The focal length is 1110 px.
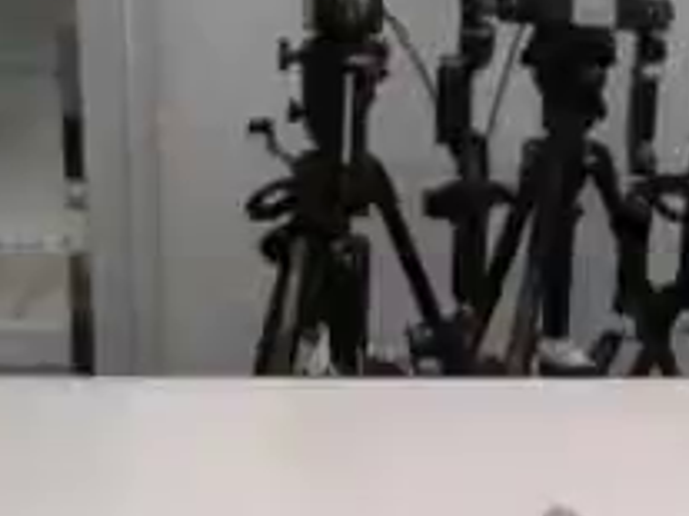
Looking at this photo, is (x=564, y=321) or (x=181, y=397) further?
(x=564, y=321)

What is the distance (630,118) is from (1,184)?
766 millimetres

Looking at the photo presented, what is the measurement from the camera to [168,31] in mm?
1595

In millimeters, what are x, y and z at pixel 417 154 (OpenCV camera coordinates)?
(113, -149, 1660)

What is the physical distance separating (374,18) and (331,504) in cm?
66.6

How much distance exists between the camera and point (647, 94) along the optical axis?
4.492 feet

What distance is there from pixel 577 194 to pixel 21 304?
1.991ft

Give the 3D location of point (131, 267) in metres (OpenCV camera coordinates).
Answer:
(-0.267, 0.017, 1.495)

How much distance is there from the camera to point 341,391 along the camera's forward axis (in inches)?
27.57

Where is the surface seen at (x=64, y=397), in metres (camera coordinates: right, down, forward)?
(-0.162, 0.084, 0.681)

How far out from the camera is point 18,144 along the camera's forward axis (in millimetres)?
1414

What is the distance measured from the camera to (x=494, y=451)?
59.1 centimetres

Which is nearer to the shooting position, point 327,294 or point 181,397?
point 181,397

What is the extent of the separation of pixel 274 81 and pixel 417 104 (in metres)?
0.206

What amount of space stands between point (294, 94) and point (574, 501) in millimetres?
1174

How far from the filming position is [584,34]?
123.2 cm

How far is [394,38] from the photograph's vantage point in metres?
1.658

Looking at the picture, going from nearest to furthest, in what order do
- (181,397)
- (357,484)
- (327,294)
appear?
(357,484)
(181,397)
(327,294)

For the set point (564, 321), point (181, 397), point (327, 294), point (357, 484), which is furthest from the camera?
point (564, 321)

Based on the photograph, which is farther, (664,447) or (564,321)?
(564,321)

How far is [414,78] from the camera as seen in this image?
1668 millimetres

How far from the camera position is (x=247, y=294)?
5.445 ft

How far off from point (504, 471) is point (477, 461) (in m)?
0.021
